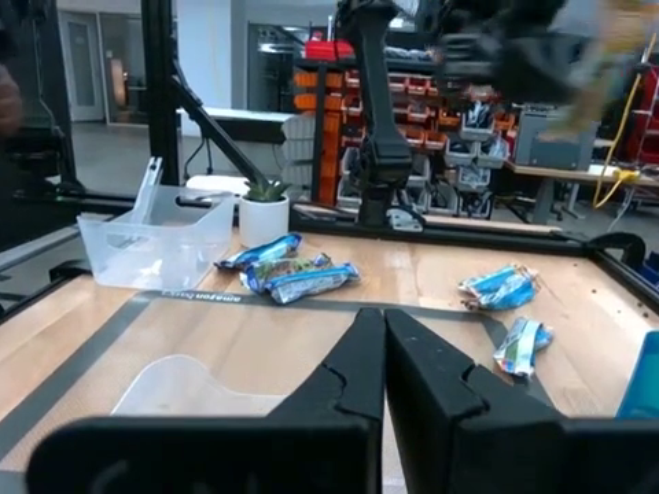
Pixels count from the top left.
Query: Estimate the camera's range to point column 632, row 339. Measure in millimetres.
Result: Looks like 505 mm.
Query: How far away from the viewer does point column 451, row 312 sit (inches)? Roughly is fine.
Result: It's 21 in away.
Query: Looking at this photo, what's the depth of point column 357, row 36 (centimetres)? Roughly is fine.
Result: Estimated at 72 cm.
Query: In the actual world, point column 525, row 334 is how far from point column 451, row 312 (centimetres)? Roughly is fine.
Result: Around 10 cm, point to point.
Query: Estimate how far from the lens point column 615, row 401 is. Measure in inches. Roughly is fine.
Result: 16 in.
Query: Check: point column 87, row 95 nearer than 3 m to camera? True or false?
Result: False
